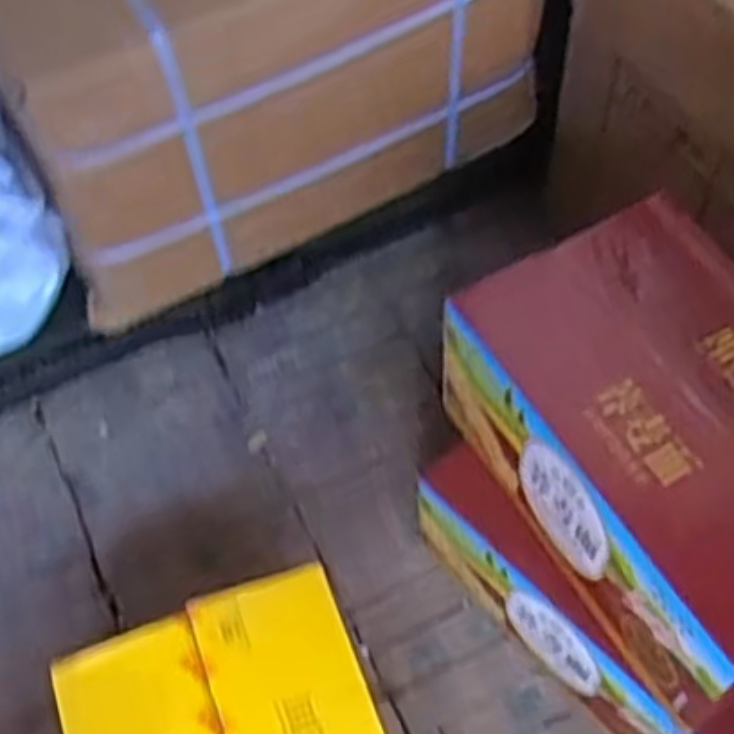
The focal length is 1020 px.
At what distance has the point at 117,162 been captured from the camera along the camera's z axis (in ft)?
3.054

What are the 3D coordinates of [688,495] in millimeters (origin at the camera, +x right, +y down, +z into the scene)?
(244, 98, 766)

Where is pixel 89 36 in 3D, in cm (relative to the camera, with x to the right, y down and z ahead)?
(-21.6, -25.7, 82.2)

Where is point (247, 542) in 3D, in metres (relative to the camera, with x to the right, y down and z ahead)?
(-0.133, 0.197, 1.142)

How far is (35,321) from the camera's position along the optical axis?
103.9 centimetres

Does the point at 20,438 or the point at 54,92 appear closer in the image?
the point at 54,92

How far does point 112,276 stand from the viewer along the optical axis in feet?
3.280

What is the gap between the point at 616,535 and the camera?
2.547ft

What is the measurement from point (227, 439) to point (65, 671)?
37.0cm

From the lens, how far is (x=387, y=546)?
3.725ft

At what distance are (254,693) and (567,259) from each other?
472 mm

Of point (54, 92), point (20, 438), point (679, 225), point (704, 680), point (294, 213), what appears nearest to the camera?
point (704, 680)

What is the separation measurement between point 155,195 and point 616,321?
450 mm

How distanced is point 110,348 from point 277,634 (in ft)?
1.488

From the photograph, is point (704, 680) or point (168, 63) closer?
point (704, 680)

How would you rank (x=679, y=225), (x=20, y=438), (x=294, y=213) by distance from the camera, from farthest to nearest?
1. (x=20, y=438)
2. (x=294, y=213)
3. (x=679, y=225)

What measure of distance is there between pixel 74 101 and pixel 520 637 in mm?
661

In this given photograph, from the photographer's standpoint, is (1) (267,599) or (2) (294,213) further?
(2) (294,213)

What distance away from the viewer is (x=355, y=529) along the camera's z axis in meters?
1.146

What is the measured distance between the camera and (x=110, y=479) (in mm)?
1239

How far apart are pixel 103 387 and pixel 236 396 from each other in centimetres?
15.8

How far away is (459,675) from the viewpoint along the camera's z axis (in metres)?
1.060

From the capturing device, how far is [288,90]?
929mm
